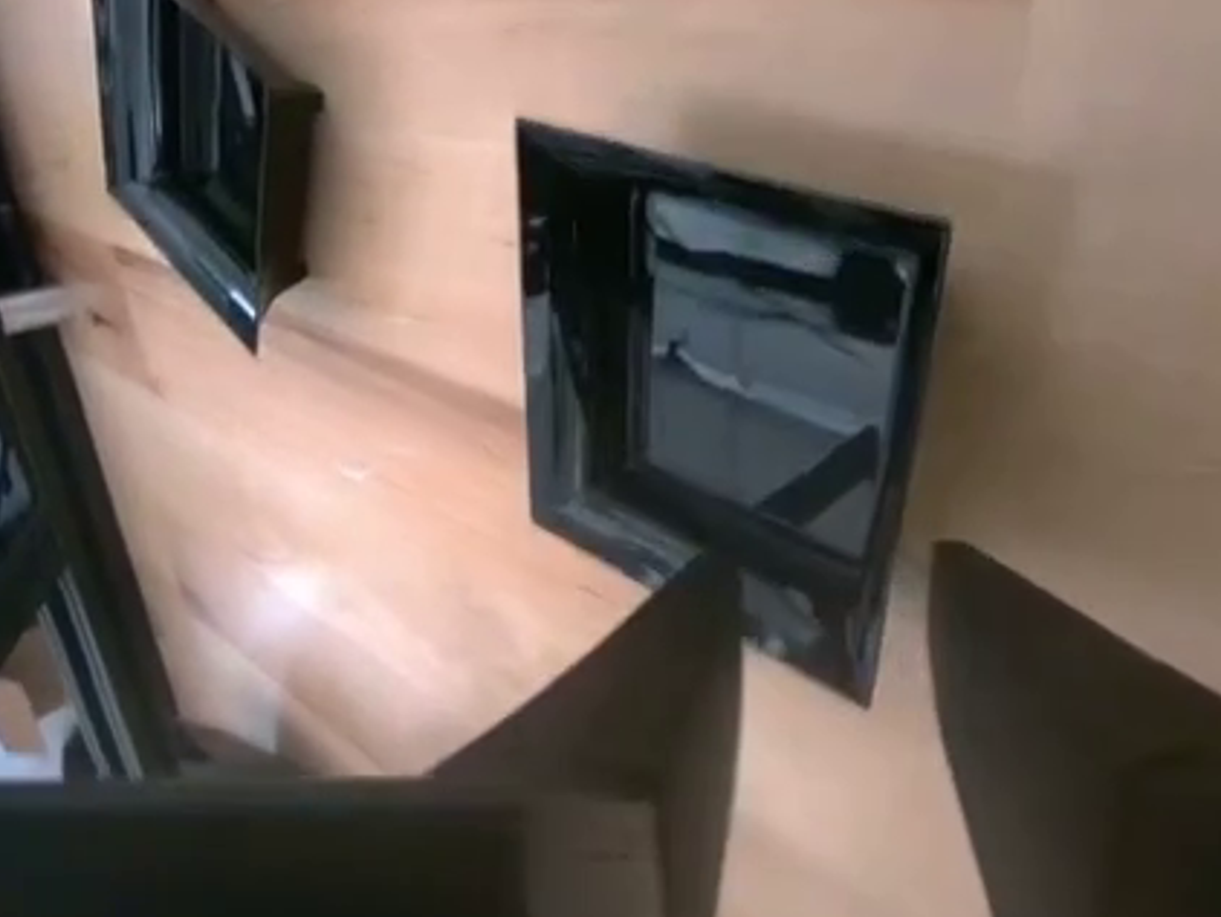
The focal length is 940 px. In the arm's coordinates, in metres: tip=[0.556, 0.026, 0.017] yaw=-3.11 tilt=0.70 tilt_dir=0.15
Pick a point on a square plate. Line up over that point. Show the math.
Square plate: at (724, 397)
Going straight down, the gripper lands at: (858, 568)
Error right in the picture: about -0.025 m
Error up in the picture: about 0.014 m
Picture right, in the arm's axes = (cos(yaw), sin(yaw)) = (cos(-3.11), sin(-3.11)) = (-1.000, -0.032)
Picture up, in the arm's axes = (-sin(yaw), cos(yaw)) = (0.032, -1.000)
Move = error right * picture right + error up * picture up = -0.025 * (-1.000, -0.032) + 0.014 * (0.032, -1.000) = (0.025, -0.013) m
Goal = tip + move = (0.556, 0.026) + (0.025, -0.013) = (0.581, 0.013) m
Distance to move = sqrt(0.025^2 + (-0.013)^2) = 0.028 m
Lined up to begin with (within 0.02 m)? 0.028 >= 0.02, so no
